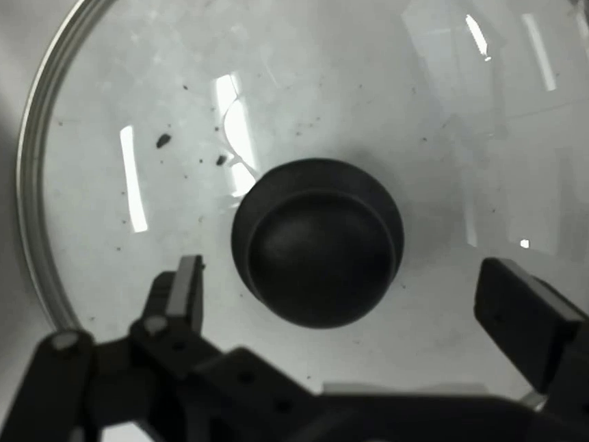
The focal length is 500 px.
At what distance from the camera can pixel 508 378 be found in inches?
9.11

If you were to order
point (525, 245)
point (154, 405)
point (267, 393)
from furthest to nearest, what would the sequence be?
point (525, 245) > point (154, 405) > point (267, 393)

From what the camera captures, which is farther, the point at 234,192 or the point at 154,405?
the point at 234,192

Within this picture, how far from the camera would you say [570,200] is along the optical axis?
21.1 cm

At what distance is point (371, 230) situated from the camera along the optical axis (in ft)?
0.559

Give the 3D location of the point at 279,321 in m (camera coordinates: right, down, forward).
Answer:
(-0.007, 0.046, 0.229)

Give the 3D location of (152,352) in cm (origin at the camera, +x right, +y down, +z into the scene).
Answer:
(-3.0, 2.8, 10.4)

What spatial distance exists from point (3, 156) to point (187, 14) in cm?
10.4

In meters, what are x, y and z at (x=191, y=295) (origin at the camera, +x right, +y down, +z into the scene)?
(-0.027, 0.019, 0.129)

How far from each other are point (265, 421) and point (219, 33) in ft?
0.525

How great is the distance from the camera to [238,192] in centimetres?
21.4

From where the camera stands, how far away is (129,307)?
229 mm

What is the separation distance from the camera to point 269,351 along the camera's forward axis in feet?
0.763

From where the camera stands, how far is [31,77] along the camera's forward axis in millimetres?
204

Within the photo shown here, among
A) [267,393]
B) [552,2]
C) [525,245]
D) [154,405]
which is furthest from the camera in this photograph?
[525,245]

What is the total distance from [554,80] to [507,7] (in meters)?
0.033

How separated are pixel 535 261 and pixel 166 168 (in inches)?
6.23

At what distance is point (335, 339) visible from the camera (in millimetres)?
230

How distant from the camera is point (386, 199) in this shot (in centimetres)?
20.3

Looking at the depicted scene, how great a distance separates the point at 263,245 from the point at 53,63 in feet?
0.396

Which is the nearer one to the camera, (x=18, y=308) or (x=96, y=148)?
(x=96, y=148)

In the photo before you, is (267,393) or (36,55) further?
(36,55)
